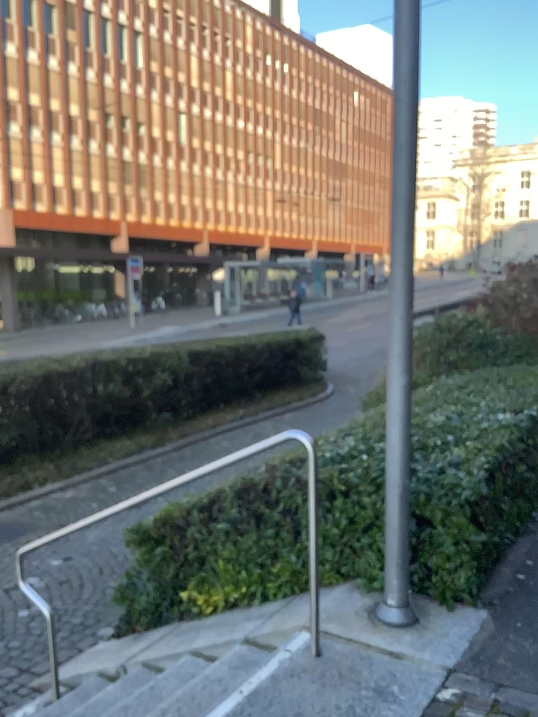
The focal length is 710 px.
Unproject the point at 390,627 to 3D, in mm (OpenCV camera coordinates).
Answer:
(567, 1257, 3279)

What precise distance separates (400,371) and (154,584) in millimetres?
2380

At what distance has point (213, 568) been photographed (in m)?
4.29

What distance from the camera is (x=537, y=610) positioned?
3.41 metres

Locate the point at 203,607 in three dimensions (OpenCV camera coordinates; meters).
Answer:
(-0.40, 1.53, 4.30)

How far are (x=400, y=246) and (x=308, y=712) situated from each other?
6.48 feet

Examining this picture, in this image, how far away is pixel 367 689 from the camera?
2.77m

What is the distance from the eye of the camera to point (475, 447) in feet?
13.8

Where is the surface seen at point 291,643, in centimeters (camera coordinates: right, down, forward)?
(10, 125, 306)

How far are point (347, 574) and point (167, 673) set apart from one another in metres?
1.05

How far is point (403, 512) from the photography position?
334 cm

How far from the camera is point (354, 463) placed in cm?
395

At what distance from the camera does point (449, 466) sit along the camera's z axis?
398 centimetres

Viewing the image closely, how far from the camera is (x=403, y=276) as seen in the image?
10.6ft

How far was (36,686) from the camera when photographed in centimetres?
445
